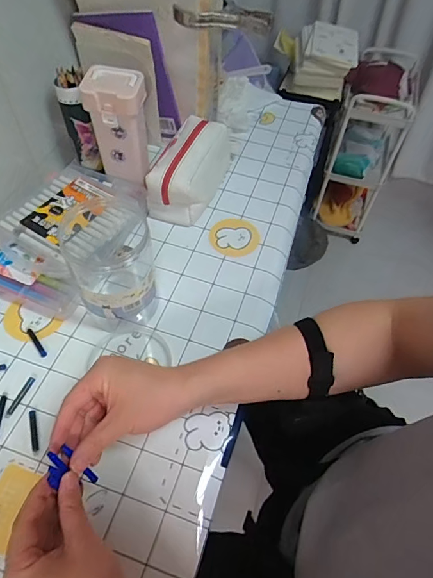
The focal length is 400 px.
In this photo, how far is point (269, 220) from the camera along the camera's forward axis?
678 millimetres

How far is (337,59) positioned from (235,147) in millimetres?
719

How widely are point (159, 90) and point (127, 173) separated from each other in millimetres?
153

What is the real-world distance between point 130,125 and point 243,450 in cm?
77.6

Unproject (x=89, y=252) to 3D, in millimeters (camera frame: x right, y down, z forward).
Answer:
(-175, -50, 556)

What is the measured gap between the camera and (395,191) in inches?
71.64

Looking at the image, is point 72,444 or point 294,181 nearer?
point 72,444

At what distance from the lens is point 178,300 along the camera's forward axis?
573 mm

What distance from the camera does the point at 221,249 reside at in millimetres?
634

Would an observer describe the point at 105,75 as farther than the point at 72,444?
Yes

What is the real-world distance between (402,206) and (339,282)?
17.33 inches

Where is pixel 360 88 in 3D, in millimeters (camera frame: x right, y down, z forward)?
(491, -685, 1369)

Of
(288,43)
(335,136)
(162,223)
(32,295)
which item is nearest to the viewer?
(32,295)

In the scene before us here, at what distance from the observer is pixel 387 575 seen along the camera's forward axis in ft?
1.004

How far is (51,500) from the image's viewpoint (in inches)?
14.27

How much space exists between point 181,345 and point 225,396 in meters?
0.140

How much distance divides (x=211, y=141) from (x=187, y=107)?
0.395 feet

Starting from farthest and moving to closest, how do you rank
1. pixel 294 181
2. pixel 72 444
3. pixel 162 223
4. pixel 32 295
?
pixel 294 181 > pixel 162 223 > pixel 32 295 > pixel 72 444

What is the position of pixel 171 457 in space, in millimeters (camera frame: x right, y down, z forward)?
(-50, 189, 450)

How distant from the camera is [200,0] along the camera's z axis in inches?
22.74

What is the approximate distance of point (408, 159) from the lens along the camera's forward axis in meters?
1.794

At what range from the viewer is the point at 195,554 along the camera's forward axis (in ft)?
1.319

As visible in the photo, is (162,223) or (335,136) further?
(335,136)
